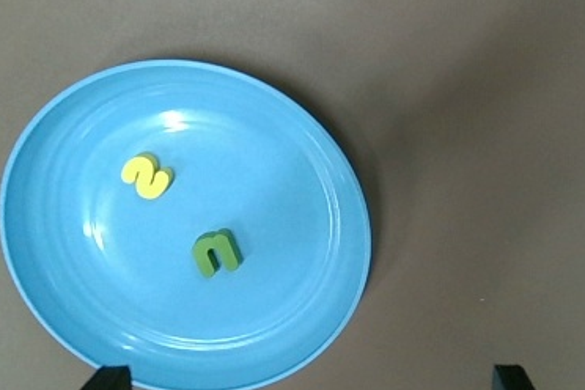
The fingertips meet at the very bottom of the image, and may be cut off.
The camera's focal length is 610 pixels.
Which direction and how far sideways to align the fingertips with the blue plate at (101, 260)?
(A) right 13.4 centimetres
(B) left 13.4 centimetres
B
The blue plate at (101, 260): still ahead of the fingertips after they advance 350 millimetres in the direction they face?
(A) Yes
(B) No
B
